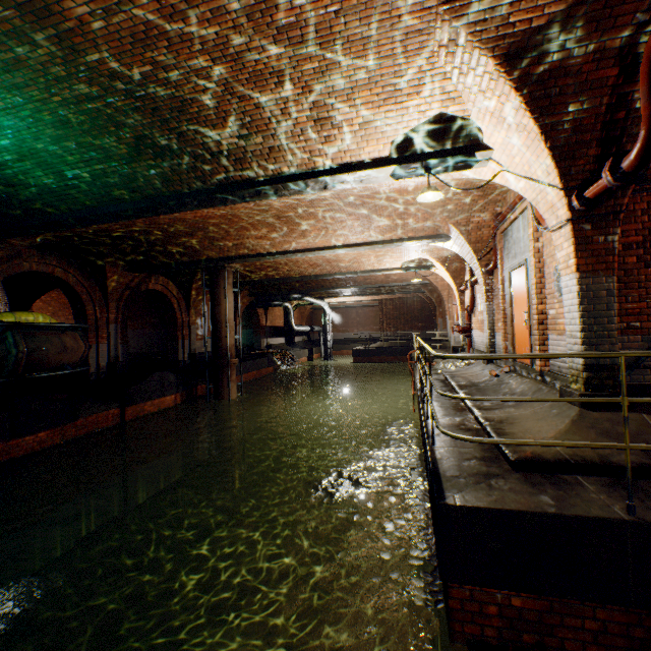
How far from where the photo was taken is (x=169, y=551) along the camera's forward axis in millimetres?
10148

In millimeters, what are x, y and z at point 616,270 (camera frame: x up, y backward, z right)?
(776, -4559, 4081)

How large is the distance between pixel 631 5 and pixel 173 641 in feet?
41.8

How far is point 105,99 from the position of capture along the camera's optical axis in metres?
4.30

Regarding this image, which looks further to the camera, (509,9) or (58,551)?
(58,551)

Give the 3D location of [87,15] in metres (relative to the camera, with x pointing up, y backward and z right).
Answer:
(2.99, -3.14, -2.29)

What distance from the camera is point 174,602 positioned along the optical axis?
27.9 ft

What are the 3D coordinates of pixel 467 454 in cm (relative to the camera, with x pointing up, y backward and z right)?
(-159, -403, 176)

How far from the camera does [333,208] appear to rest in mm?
8406

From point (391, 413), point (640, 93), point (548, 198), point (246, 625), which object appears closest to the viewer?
point (640, 93)

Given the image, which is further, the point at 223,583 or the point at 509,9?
the point at 223,583

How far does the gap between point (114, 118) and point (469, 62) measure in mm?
4776

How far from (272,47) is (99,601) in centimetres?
1224

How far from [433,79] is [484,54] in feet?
2.12

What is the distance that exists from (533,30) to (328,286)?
1758cm

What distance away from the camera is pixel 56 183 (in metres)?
6.19

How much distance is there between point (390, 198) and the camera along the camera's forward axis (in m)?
7.96

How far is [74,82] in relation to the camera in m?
4.00

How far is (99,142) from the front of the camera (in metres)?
5.16

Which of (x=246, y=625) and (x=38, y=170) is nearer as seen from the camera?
(x=38, y=170)

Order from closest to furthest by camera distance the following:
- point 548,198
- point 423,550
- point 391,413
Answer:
point 423,550 < point 548,198 < point 391,413

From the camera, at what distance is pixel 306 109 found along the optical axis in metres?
4.54

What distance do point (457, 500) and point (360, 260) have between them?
12378mm
